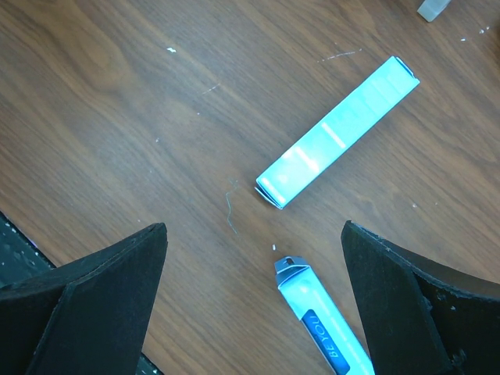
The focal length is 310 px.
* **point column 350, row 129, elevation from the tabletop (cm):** 3.8
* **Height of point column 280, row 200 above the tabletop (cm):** 3.8
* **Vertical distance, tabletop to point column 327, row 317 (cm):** 3.8
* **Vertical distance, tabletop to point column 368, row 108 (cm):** 3.8
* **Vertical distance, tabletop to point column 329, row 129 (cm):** 3.8
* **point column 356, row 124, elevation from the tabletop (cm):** 3.8
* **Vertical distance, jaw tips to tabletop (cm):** 14.3
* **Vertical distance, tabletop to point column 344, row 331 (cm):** 3.8
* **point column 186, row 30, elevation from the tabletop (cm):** 0.0
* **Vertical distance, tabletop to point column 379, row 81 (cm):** 3.8
